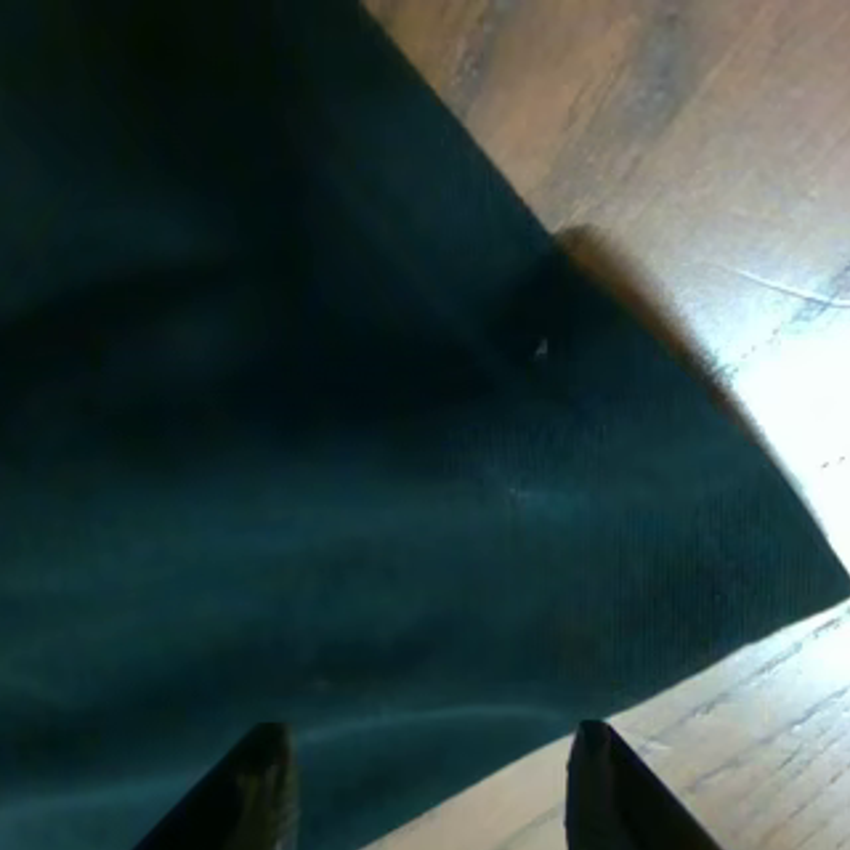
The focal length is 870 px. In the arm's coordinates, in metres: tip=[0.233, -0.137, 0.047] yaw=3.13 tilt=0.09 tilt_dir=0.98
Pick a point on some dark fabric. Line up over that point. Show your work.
Dark fabric: at (142, 434)
Going straight down, the gripper lands at: (451, 514)
Error right in the picture ≈ -0.050 m
Error up in the picture ≈ 0.014 m
Picture right, in the arm's axes = (cos(yaw), sin(yaw)) = (cos(3.13), sin(3.13)) = (-1.000, 0.012)
Picture up, in the arm's axes = (-sin(yaw), cos(yaw)) = (-0.012, -1.000)
Move = error right × picture right + error up × picture up = -0.050 × (-1.000, 0.012) + 0.014 × (-0.012, -1.000) = (0.050, -0.015) m
Target = tip + move = (0.233, -0.137) + (0.050, -0.015) = (0.283, -0.152) m
Distance to move = √(0.050² + (-0.015)²) = 0.052 m
Lined up already (within 0.02 m)? 0.052 ≥ 0.02, so no
